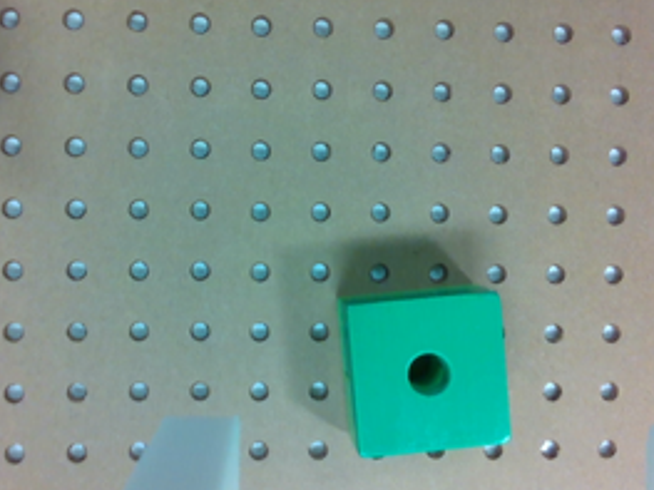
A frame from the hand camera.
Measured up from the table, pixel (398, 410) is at 1.2in.
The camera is 12.2in above the table.
